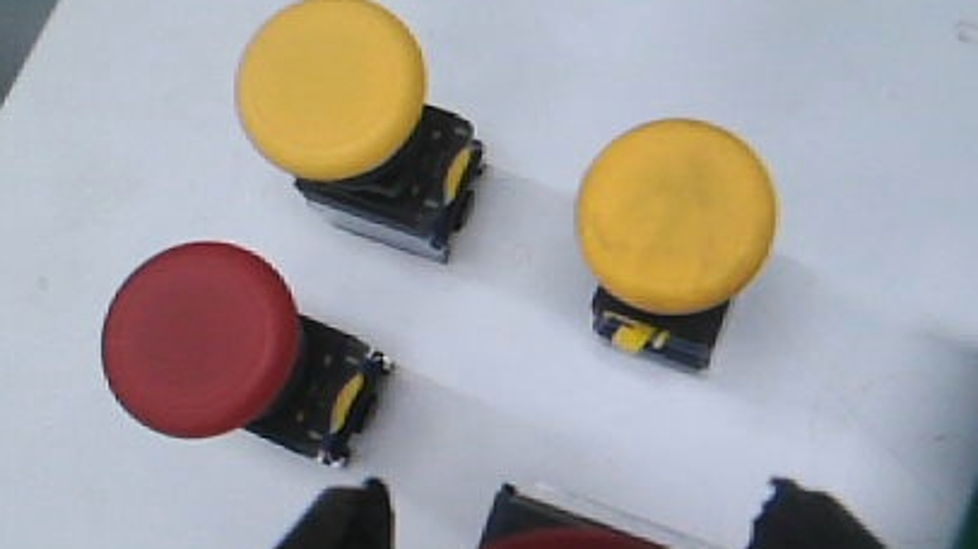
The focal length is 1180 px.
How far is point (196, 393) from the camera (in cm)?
22.5
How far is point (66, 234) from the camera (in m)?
0.316
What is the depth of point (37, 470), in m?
0.303
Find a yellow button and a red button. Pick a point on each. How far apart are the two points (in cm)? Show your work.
Yellow button: at (328, 80), depth ≈ 23.6 cm
Red button: at (201, 328), depth ≈ 22.8 cm
Difference in the image plane ≈ 5.4 cm
Depth difference = 23.6 - 22.8 = 0.8 cm
Straight-line distance = sqrt(difference in the image plane^2 + depth difference^2) = sqrt(5.4^2 + 0.8^2) = 5.5 cm
